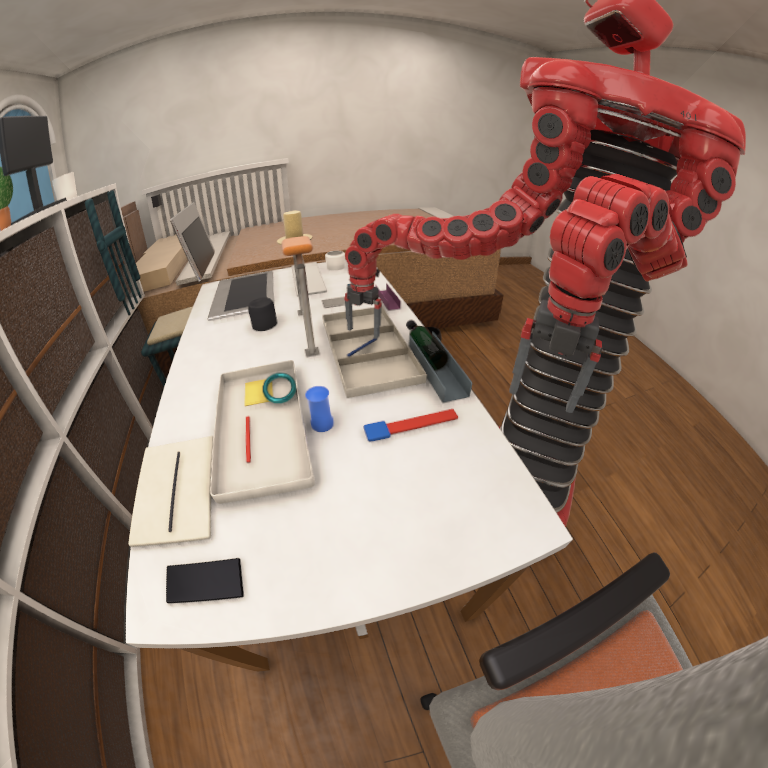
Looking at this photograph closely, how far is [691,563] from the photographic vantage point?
104.5 centimetres

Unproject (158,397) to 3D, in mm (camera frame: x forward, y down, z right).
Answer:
(1897, 86, -1443)

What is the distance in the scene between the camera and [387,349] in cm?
106.3

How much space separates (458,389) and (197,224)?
1264 millimetres

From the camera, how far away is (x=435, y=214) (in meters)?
2.780

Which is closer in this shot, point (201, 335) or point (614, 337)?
point (614, 337)

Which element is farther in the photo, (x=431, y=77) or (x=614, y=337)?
(x=431, y=77)

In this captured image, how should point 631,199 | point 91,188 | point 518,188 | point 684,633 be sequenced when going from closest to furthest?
point 631,199 < point 518,188 < point 684,633 < point 91,188

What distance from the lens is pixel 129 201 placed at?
2241 millimetres

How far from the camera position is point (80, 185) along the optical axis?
1924mm

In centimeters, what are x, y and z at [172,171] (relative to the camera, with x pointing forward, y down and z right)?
(224.4, -186.2, -185.3)

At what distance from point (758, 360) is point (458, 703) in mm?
2806

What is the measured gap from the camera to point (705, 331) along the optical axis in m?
1.861

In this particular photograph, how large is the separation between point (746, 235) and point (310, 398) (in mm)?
2934

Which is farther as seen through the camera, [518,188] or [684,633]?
[684,633]

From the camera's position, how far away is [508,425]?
122.5cm

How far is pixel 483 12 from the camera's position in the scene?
1.598 metres

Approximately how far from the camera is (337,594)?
1.675 feet

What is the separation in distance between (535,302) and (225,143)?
3180 mm

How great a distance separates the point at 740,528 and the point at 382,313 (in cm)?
231.6

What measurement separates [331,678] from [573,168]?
1.629m

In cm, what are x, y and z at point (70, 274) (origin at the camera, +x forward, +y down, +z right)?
(100.7, -47.1, -134.9)

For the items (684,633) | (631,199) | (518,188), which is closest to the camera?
(631,199)
